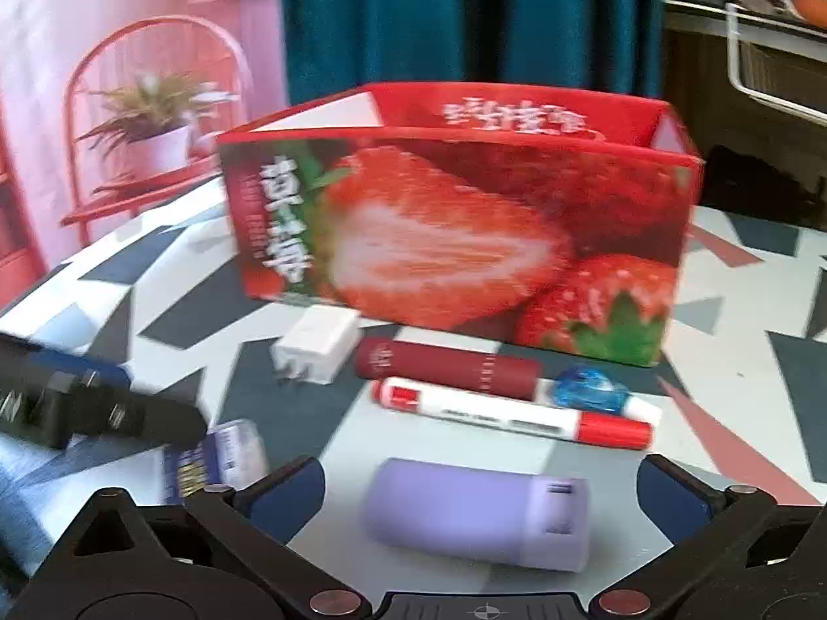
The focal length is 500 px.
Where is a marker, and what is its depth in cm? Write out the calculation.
Position in the image: (403, 394)
Opposite edges: (372, 390), (651, 439)
Apparent span = √((651 - 372)² + (439 - 390)²) = 283 px
Physical span ≈ 14.4 cm
Depth = focal length × physical span / apparent span = 500 × 14.4 / 283 = 25.4 cm
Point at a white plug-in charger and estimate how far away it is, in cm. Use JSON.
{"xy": [315, 347], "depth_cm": 26.8}
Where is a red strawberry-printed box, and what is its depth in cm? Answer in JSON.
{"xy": [516, 213], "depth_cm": 25.3}
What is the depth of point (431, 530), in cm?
18.0
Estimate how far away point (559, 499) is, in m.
0.185
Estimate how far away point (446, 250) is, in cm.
27.9
